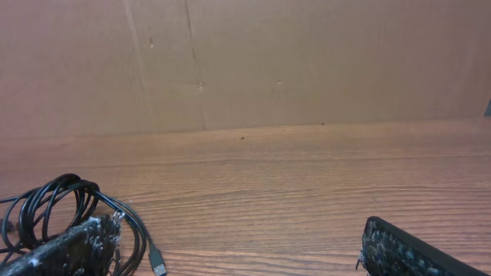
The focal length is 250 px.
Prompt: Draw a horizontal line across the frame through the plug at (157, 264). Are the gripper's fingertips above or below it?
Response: Above

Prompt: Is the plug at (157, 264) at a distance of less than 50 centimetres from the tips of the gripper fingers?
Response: Yes

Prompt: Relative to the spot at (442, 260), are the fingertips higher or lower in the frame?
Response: Higher

